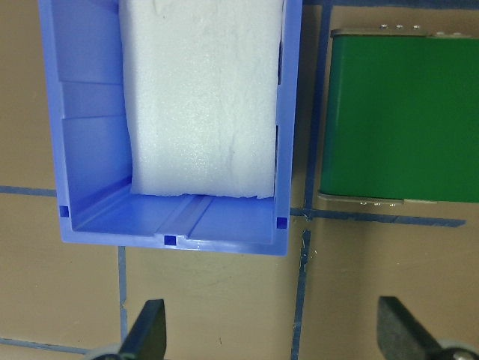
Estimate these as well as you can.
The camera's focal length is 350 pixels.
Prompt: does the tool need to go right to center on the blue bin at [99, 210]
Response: nope

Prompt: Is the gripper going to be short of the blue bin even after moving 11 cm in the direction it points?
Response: yep

